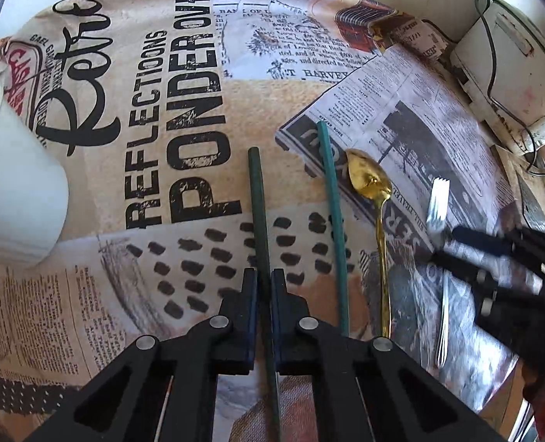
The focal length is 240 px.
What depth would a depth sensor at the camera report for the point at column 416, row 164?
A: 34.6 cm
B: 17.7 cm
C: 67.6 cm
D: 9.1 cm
B

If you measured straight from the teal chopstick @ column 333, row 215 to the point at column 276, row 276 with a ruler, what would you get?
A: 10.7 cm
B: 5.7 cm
B

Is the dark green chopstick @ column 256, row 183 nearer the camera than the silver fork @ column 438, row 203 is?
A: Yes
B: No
A

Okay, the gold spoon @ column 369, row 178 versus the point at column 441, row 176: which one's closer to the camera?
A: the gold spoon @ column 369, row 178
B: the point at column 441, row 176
A

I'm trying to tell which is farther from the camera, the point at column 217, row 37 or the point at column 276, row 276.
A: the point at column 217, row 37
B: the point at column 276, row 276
A

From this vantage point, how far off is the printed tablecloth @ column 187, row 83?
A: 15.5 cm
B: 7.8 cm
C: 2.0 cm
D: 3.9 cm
A

